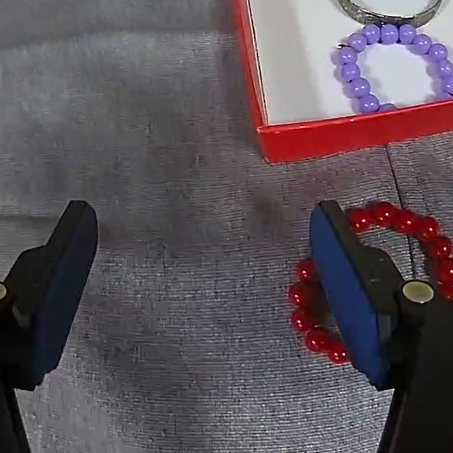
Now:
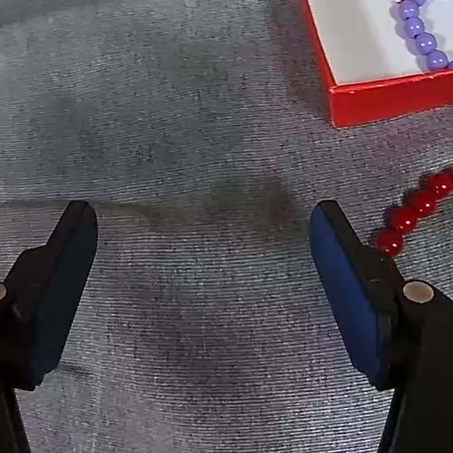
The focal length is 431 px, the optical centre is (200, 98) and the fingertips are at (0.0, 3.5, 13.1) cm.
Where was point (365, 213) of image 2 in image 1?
[289, 241]
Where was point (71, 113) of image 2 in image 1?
[38, 139]
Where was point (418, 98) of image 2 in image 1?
[348, 139]
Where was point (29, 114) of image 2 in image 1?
[0, 137]
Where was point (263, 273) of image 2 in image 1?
[193, 290]
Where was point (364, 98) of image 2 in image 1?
[294, 138]
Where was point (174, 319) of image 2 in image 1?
[113, 325]
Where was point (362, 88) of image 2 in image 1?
[287, 128]
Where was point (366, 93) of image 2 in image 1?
[293, 133]
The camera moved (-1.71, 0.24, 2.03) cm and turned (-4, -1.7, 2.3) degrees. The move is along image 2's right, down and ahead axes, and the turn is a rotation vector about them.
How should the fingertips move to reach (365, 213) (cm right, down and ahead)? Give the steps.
Same point in image 1: (289, 241)
Lens distortion: too large to triangulate
Estimated depth ~ 14.1 cm
Right of the camera ~ 5.9 cm
Down from the camera ~ 4.1 cm
From the fingertips = (right, down, depth) - fingertips = (5.9, 4.1, 14.1) - (0.0, 3.5, 13.1) = (5.9, 0.6, 1.0) cm
Would the fingertips close on that exact spot? no
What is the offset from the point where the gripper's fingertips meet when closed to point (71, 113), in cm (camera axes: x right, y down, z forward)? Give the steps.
Same point in image 1: (38, 139)
Lens distortion: too large to triangulate
Estimated depth ~ 19.9 cm
Right of the camera = (x - centre x) * depth / focal length = (71 - 200) * 19.9 / 431 = -6.0 cm
Down from the camera = (y - centre y) * depth / focal length = (113 - 98) * 19.9 / 431 = 0.7 cm
From the fingertips = (right, down, depth) - fingertips = (-6.0, 0.7, 19.9) - (0.0, 3.5, 13.1) = (-6.0, -2.8, 6.8) cm
Would the fingertips close on that exact spot? no
